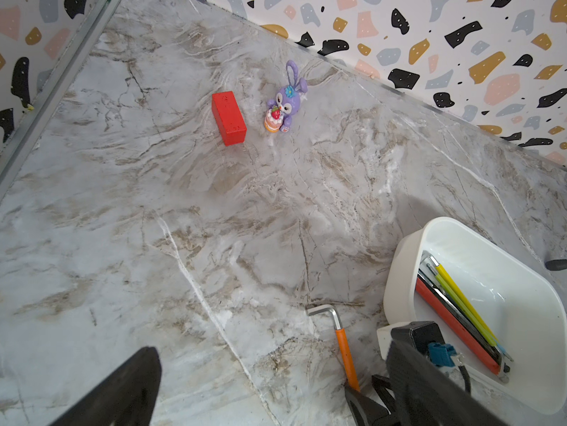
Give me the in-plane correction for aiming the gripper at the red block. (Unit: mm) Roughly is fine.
left: 64 millimetres / up: 72 millimetres

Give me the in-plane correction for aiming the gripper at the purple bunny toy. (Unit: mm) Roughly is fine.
right: 13 millimetres / up: 73 millimetres

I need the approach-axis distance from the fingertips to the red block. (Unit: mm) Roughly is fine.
279 millimetres

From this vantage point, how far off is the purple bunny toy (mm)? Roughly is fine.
322 millimetres

